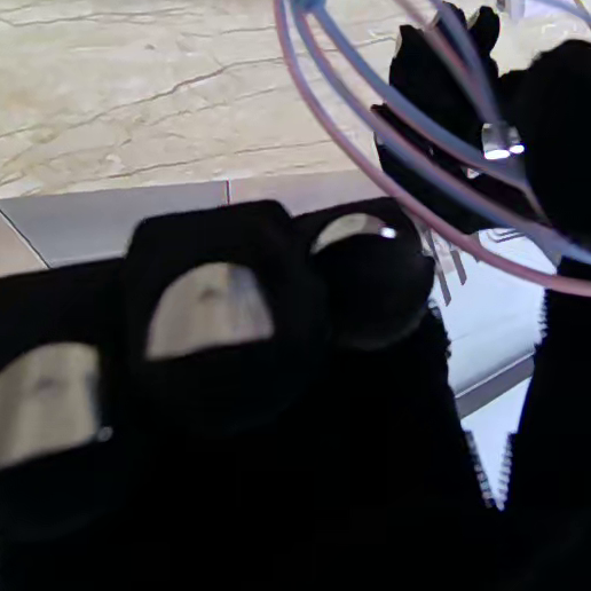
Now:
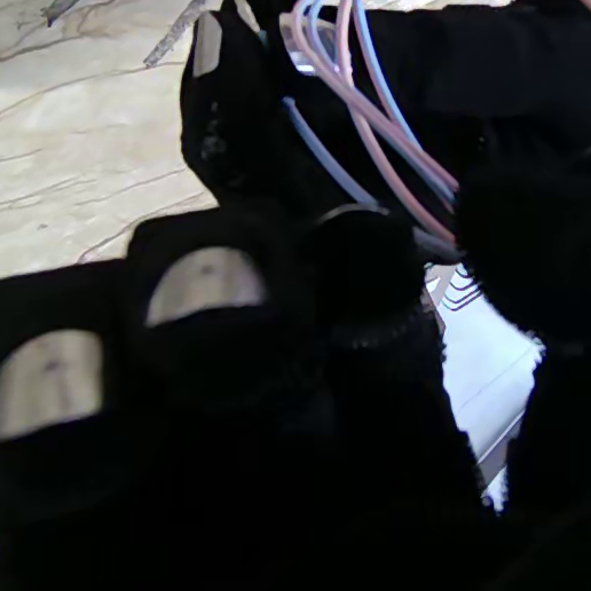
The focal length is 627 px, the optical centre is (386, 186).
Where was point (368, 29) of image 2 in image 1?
moved
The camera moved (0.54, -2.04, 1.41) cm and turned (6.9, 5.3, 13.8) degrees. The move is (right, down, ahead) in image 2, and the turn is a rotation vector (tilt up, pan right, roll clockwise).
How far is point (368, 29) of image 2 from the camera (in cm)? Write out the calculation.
Same point in image 1: it moved, so can't triangulate
Depth by eye ≈ 13.4 cm
